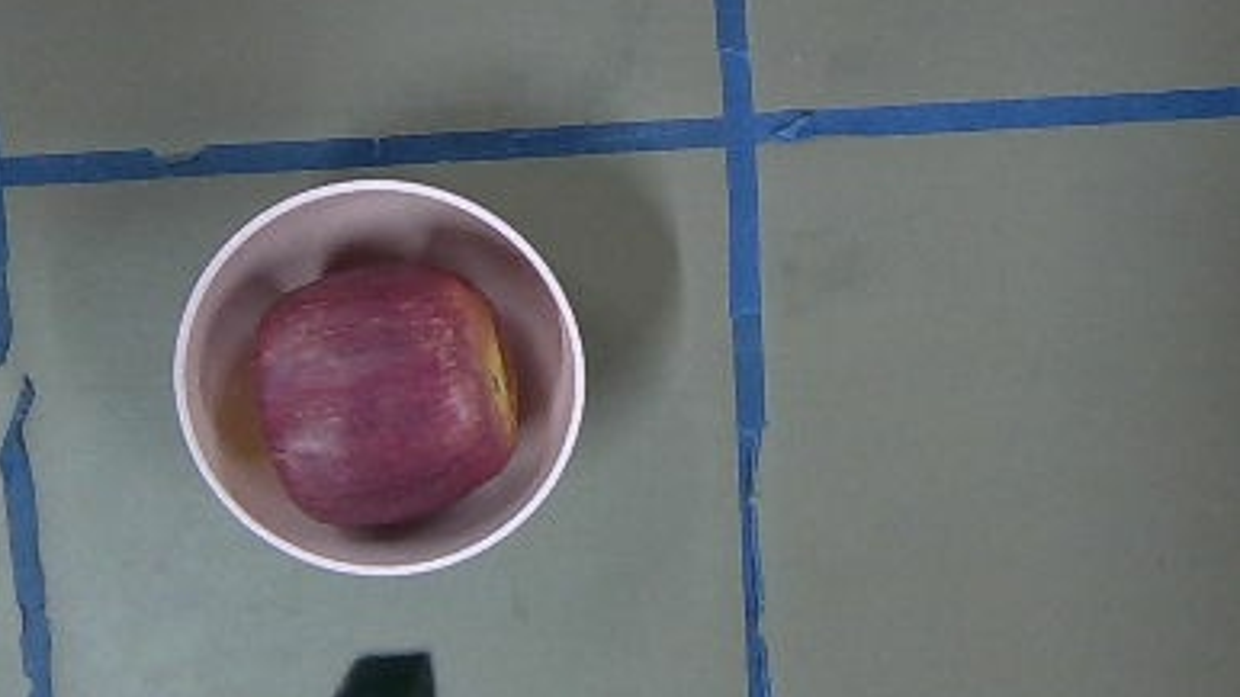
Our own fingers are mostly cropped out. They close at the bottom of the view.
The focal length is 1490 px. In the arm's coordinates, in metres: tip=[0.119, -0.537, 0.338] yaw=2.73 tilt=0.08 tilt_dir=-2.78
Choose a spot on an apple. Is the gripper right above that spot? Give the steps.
Apple: pixel (383, 380)
Going straight down, the gripper lands at: (762, 265)
Error right in the picture ≈ -0.113 m
Error up in the picture ≈ -0.022 m
Picture right, in the arm's axes = (cos(yaw), sin(yaw)) = (cos(2.73), sin(2.73)) = (-0.916, 0.400)
Picture up, in the arm's axes = (-sin(yaw), cos(yaw)) = (-0.400, -0.916)
Move = error right × picture right + error up × picture up = -0.113 × (-0.916, 0.400) + (-0.022) × (-0.400, -0.916) = (0.112, -0.025) m
Target = tip + move = (0.119, -0.537) + (0.112, -0.025) = (0.231, -0.562) m
Distance to move = √(0.112² + (-0.025)²) = 0.115 m
Lined up (within 0.02 m)? 0.115 ≥ 0.02, so no
